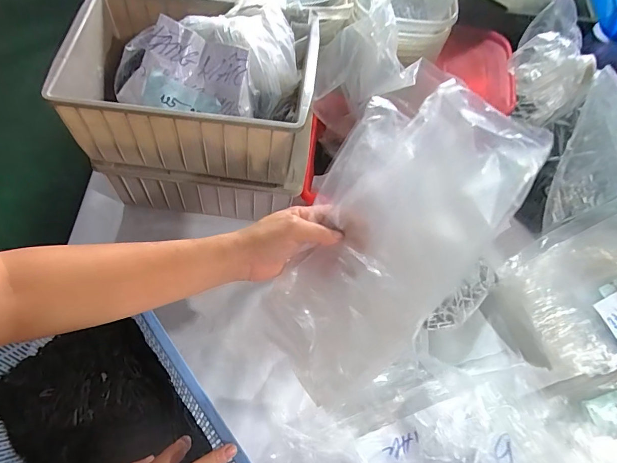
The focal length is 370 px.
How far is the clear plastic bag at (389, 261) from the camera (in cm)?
33.8
